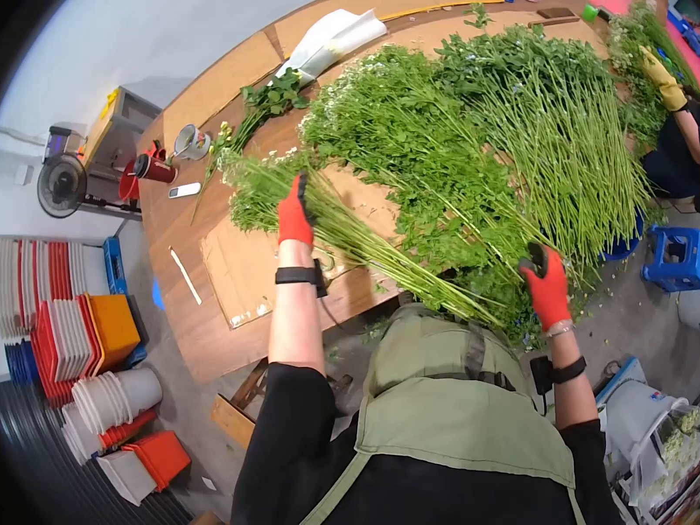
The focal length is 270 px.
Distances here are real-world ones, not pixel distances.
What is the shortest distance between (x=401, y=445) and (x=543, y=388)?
0.325m

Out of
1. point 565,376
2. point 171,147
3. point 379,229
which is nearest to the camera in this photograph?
point 565,376

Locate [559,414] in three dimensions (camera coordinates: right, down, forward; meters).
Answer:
(0.342, 0.257, 0.290)

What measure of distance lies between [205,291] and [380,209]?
1.949 feet

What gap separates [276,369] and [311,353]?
62 mm

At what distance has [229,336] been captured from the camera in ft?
2.454

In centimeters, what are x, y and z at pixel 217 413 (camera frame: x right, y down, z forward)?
(-58.3, 62.9, 90.6)

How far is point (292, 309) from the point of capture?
39.8 cm

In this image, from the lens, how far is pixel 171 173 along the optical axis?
2.622ft

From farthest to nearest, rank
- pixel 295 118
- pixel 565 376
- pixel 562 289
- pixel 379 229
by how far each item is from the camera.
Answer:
pixel 295 118 → pixel 379 229 → pixel 562 289 → pixel 565 376

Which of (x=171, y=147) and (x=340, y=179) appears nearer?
(x=340, y=179)

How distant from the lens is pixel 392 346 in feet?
1.626

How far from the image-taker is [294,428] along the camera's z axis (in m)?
0.248

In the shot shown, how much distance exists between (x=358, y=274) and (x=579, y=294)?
1286mm

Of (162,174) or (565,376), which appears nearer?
(565,376)

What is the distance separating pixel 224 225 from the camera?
737 mm

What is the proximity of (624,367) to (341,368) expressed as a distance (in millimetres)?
1735

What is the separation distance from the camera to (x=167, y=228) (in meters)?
0.840

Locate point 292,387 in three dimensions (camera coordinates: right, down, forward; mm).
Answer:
(-76, 156, 307)

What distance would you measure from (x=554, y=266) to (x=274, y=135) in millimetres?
789

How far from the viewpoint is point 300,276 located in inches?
16.04

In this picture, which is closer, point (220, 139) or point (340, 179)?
point (340, 179)

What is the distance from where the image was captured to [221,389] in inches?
62.42
